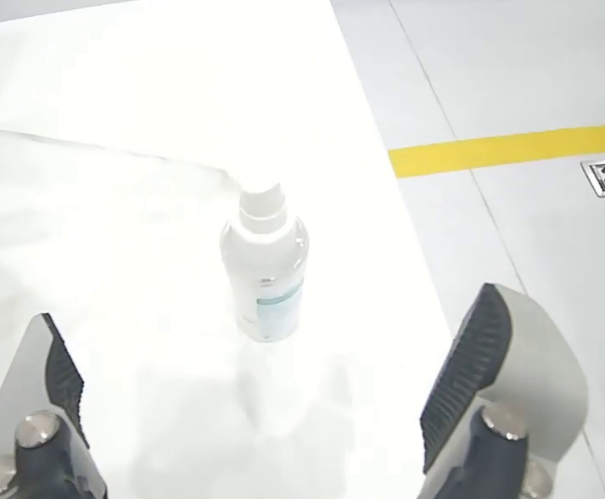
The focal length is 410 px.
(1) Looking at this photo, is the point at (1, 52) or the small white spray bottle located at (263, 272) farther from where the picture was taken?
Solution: point at (1, 52)
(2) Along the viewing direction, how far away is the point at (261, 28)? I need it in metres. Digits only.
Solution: 0.382
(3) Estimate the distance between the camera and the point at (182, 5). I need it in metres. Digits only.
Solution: 0.394
